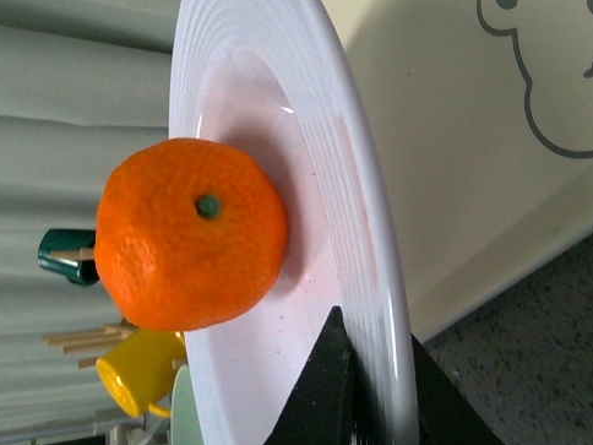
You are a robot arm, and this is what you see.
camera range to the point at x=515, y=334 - 6.5 inches
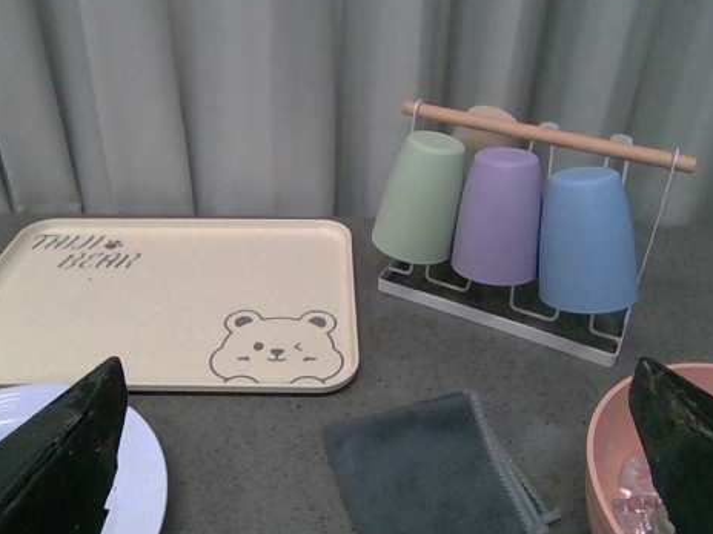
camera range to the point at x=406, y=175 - 21.6 inches
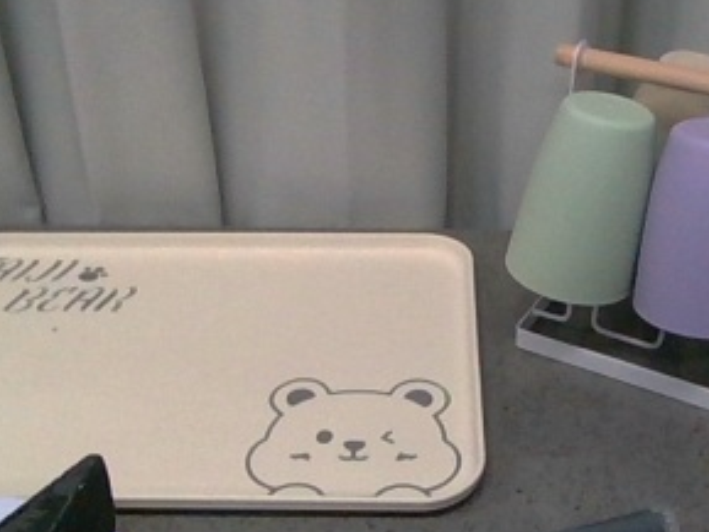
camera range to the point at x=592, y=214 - 21.1 inches
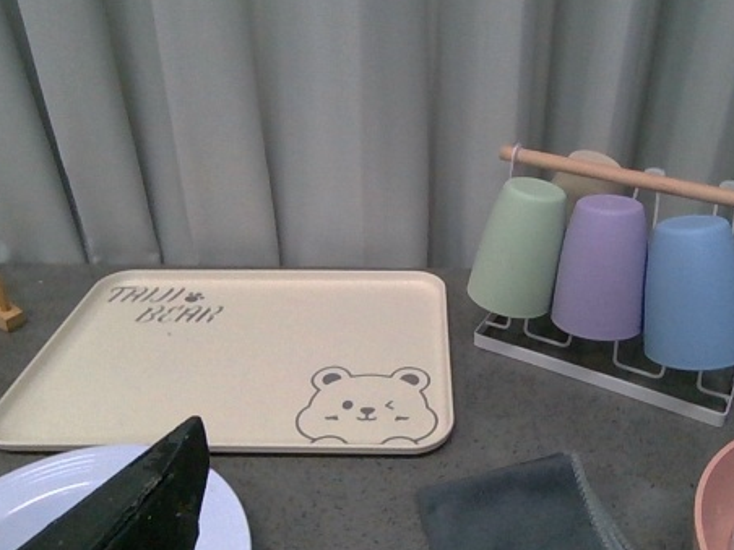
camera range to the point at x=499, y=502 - 17.4 inches
